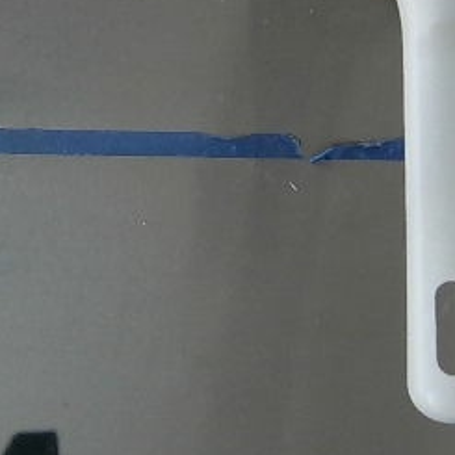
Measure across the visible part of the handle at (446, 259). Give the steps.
Real span ≈ 12.2 cm
Edges: (444, 23), (449, 420)
Span in pixels = sqrt((449 - 444)^2 + (420 - 23)^2) = 397 px
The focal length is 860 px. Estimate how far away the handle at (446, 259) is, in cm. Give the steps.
Depth = focal length * real span / span in pixels = 860 * 12.2 / 397 = 26.4 cm
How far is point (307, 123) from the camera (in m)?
0.335
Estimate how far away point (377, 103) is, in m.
0.334
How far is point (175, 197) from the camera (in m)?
0.340
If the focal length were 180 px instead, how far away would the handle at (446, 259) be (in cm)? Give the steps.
Depth = focal length * real span / span in pixels = 180 * 12.2 / 397 = 5.5 cm
